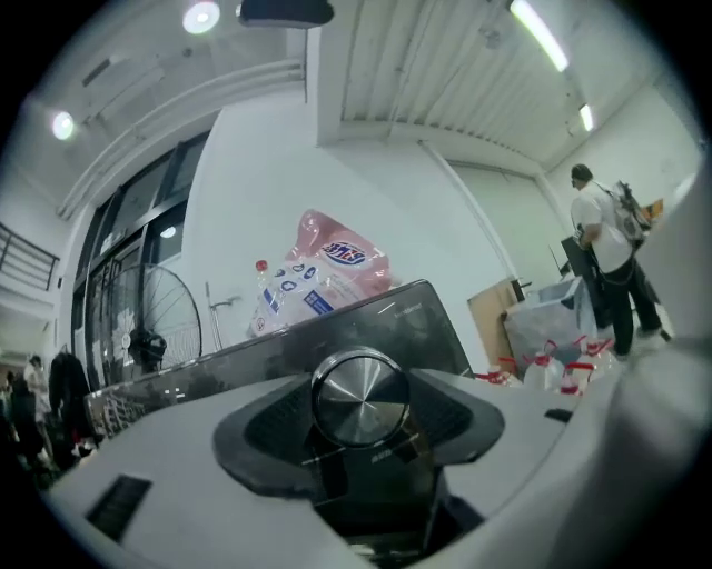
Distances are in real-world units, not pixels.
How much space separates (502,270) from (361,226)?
1.246 metres

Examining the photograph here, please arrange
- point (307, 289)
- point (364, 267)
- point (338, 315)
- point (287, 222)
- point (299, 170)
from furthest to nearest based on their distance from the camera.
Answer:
point (299, 170)
point (287, 222)
point (364, 267)
point (307, 289)
point (338, 315)

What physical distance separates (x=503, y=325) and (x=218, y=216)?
86.35 inches

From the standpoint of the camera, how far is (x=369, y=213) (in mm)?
1071

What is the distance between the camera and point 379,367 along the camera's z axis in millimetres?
91

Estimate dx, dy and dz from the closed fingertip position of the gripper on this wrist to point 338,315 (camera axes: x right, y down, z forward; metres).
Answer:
(-0.023, -0.033, 0.013)

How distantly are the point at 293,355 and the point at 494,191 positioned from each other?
2.898m

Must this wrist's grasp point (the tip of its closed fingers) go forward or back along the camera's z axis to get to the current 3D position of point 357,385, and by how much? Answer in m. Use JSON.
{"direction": "back", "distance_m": 0.024}

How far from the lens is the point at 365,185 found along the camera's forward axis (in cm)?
114.2

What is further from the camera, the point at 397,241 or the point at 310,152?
the point at 310,152

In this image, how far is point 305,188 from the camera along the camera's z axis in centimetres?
105.4

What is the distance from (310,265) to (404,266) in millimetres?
844

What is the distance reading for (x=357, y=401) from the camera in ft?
0.273

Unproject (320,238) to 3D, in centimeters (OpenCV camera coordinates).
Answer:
(-6.2, -8.2, 27.0)

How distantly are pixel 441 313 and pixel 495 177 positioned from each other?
3242mm

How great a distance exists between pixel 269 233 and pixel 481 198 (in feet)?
7.485

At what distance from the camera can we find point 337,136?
3.830ft

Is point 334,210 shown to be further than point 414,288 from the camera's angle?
Yes

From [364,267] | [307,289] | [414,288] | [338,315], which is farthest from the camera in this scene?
[364,267]

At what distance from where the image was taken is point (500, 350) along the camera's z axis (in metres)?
0.970

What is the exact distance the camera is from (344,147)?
1.246 m

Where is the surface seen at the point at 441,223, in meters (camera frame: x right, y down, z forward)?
(0.632, -0.486, 1.162)

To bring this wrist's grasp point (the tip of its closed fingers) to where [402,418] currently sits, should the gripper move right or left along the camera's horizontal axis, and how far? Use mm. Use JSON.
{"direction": "right", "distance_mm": 18}

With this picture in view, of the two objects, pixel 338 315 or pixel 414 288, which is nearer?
pixel 338 315

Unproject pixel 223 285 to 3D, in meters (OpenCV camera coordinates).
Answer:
(-0.771, -0.013, 0.805)

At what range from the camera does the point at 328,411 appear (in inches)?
3.13

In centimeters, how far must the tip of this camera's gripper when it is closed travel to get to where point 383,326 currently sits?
3.1
